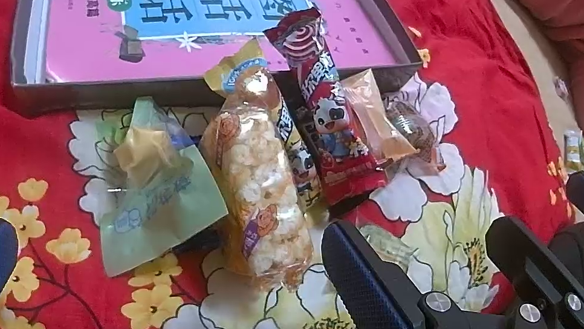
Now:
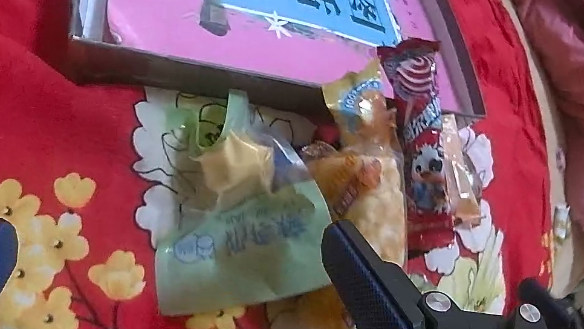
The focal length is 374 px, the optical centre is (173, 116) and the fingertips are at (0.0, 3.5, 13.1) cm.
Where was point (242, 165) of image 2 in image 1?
[140, 146]
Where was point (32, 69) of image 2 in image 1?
out of view
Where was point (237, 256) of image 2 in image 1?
[153, 218]
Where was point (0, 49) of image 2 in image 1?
out of view
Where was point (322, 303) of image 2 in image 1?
[231, 248]
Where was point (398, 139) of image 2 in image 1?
[284, 99]
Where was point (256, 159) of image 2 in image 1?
[151, 140]
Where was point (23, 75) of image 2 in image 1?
out of view
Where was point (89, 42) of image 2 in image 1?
[27, 86]
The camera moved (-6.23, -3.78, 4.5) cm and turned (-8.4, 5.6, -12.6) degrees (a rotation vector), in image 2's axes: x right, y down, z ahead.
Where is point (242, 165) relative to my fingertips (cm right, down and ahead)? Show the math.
In image 1: (140, 146)
Lens distortion: small
Corrected for the turn = (140, 146) rotated by (8.4, -5.6, 12.6) degrees = (103, 79)
Shift in x = 103 - 242 = -139 px
Pixels from centre = 103 - 173 = -70 px
Depth = (focal length * move right - pixels from centre * move ahead) / shift = (374 * (-6.23) - (-70) * 4.5) / (-139) = (-2330.02 - (-315)) / (-139) = -2015.02 / (-139) = 14.5 cm
Right of the camera = (x - centre x) * depth / focal length = (242 - 173) * 14.5 / 374 = 2.7 cm
Down from the camera = (y - centre y) * depth / focal length = (165 - 116) * 14.5 / 374 = 1.9 cm
Offset = (right, down, depth) - fingertips = (2.7, 1.9, 14.5) - (0.0, 3.5, 13.1) = (2.7, -1.6, 1.4) cm
Between the fingers? no
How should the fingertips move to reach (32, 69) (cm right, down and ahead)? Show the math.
In image 1: out of view, so can't triangulate
Estimated depth: about 15.1 cm
Right of the camera: about -6.0 cm
Down from the camera: about -2.0 cm
Offset = (right, down, depth) - fingertips = (-6.0, -2.0, 15.1) - (0.0, 3.5, 13.1) = (-6.0, -5.5, 2.0) cm
Between the fingers? no
